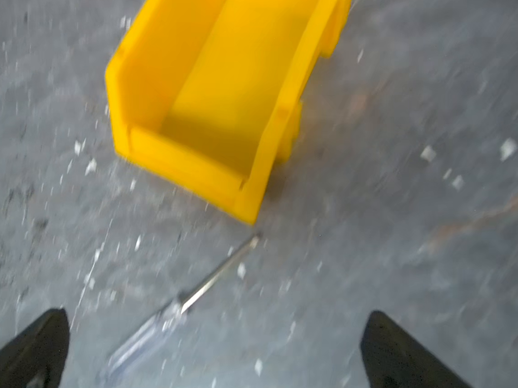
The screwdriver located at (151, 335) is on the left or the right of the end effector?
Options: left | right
left

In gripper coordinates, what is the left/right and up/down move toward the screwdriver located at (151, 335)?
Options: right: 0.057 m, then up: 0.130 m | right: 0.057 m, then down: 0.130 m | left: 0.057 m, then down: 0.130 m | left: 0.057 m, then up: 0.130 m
left: 0.057 m, then down: 0.130 m

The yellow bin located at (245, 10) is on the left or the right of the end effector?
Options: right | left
right

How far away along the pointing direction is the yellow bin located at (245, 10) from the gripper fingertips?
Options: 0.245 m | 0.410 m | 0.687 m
0.245 m

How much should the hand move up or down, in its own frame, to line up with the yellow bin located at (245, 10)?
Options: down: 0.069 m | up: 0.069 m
up: 0.069 m

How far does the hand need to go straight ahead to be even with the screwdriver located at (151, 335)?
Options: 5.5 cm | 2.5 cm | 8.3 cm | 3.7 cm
8.3 cm

